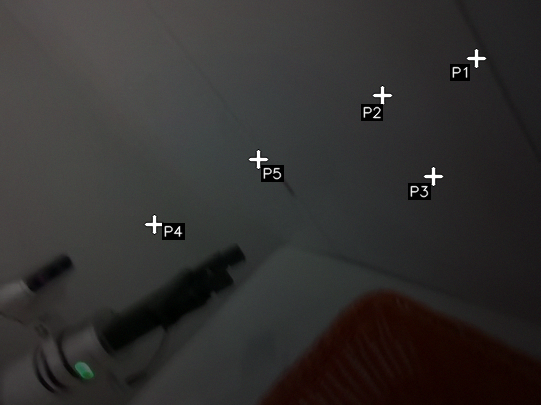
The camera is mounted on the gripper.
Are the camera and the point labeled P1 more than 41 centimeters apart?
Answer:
no
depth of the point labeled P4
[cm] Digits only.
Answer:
81.3
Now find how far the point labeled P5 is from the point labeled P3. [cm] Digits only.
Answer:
23.3
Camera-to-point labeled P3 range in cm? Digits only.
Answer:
36.3
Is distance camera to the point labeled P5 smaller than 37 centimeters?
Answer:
no
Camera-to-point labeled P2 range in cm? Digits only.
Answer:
33.6
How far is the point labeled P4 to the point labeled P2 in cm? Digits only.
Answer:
55.4
